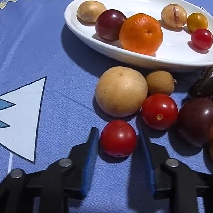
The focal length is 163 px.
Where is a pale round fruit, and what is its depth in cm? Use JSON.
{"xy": [121, 95], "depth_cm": 12.5}
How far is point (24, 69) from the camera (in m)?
0.17
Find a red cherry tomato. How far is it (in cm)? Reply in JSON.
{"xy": [118, 138], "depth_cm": 10.5}
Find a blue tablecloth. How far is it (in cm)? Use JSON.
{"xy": [15, 50], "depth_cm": 19.1}
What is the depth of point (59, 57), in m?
0.19
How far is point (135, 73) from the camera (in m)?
0.14
